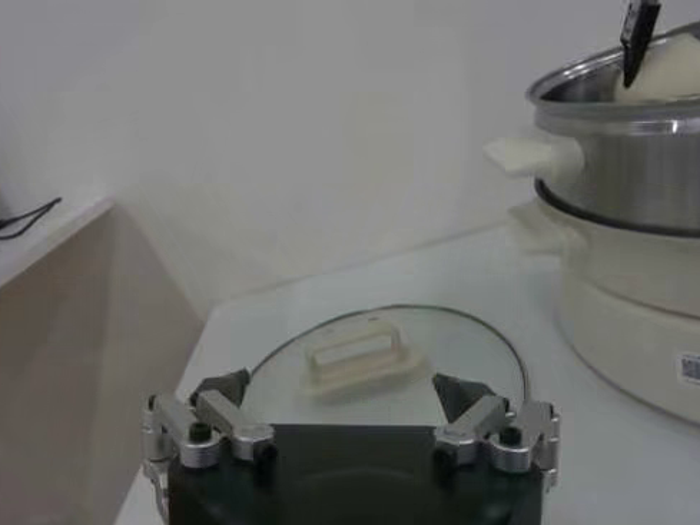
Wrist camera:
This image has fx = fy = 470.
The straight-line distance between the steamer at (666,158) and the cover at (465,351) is 252 millimeters.
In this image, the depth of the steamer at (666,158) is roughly 244 millimeters.
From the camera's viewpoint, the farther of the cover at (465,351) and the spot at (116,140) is the spot at (116,140).
